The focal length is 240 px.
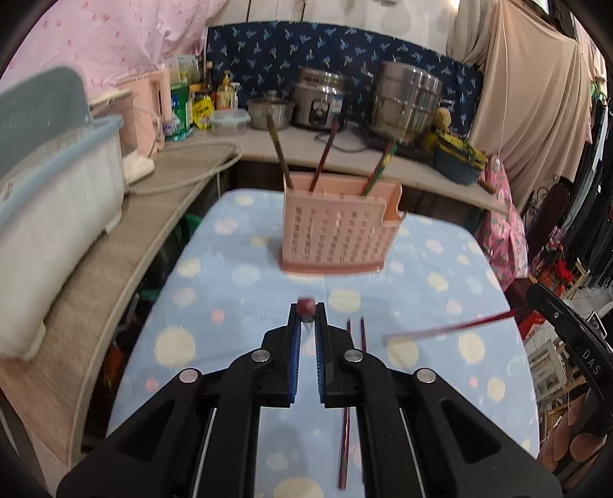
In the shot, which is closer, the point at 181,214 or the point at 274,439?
the point at 274,439

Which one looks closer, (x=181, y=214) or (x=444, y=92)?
(x=181, y=214)

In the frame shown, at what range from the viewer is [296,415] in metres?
0.22

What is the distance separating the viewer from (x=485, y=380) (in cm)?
25.3

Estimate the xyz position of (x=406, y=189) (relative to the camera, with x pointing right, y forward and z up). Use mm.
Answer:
(364, 796, 218)

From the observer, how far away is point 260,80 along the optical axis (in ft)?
3.15

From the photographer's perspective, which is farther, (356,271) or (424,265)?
(424,265)

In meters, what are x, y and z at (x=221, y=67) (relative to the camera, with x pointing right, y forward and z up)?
(-0.439, 0.886, 0.925)

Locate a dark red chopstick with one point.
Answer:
(306, 306)

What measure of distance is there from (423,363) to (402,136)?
79.1cm

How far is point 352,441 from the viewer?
0.20 metres

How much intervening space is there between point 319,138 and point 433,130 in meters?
0.53

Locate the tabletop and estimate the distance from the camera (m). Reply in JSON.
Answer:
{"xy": [215, 306], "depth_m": 0.316}

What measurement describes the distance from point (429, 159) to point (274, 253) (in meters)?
0.78

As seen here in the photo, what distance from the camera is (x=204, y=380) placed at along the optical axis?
6.3 centimetres

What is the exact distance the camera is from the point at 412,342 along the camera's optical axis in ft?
1.01

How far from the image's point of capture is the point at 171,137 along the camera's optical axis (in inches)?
25.51

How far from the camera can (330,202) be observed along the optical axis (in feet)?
0.98

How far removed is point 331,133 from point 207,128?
0.73m
